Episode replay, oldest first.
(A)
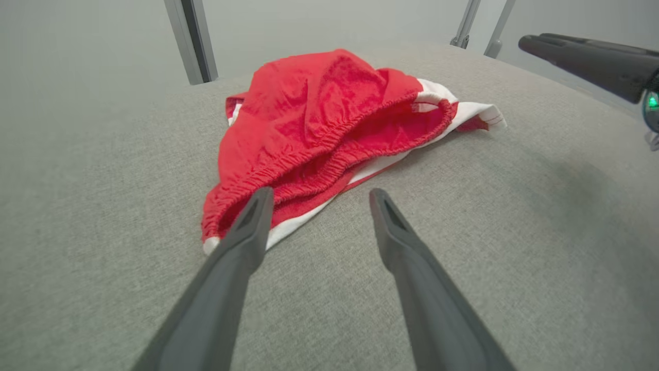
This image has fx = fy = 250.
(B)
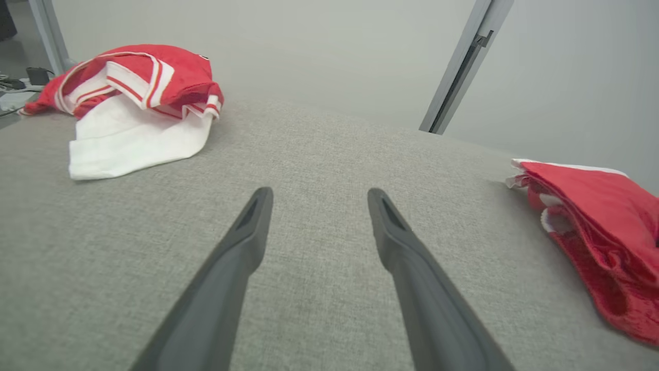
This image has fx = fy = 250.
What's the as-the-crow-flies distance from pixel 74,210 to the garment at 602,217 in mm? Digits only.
378
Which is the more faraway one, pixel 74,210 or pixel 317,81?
pixel 317,81
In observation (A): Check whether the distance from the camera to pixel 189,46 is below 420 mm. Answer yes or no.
no
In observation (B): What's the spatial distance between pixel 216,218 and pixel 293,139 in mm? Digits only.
126
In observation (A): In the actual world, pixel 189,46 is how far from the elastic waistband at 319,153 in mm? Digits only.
541
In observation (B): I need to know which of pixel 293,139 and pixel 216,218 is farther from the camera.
pixel 293,139
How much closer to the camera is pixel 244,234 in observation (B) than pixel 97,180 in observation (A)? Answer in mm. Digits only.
107
